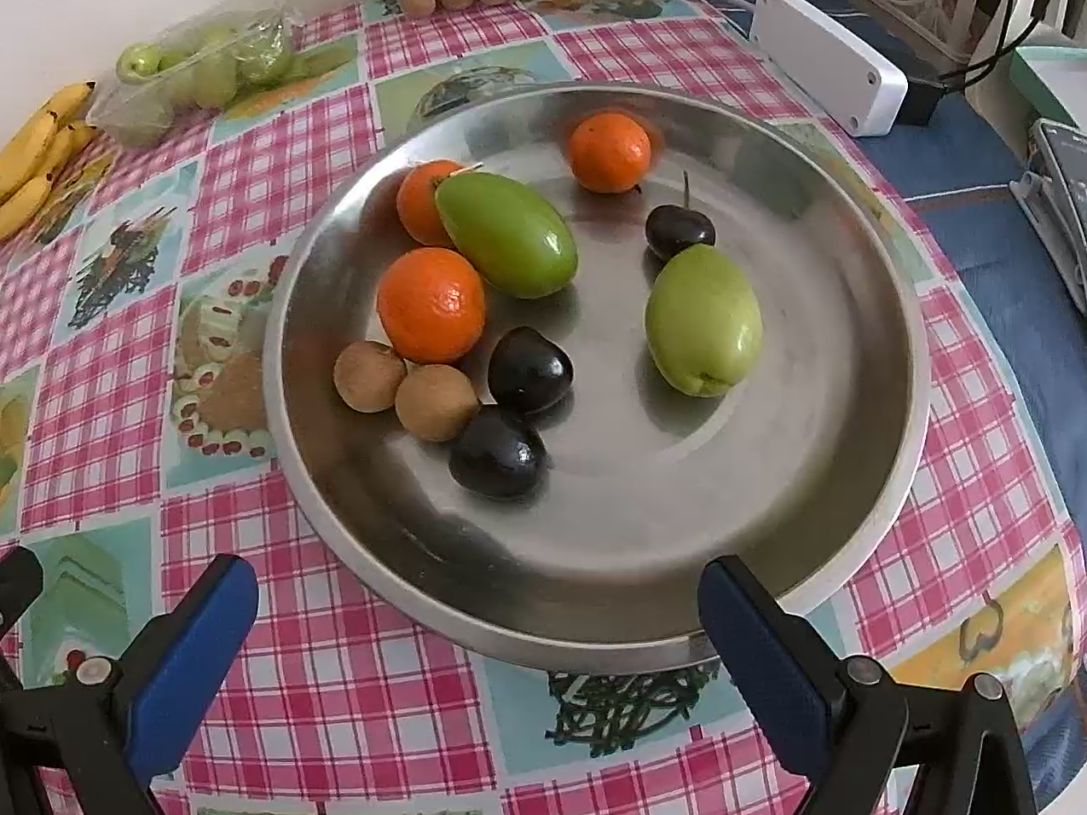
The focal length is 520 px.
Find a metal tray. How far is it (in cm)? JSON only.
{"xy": [791, 471], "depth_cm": 15.0}
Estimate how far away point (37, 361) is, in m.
0.258
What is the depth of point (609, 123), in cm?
19.0
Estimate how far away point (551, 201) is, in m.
0.215
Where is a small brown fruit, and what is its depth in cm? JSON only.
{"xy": [436, 398], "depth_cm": 16.6}
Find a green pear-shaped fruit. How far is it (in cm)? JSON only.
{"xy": [521, 245], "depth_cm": 16.9}
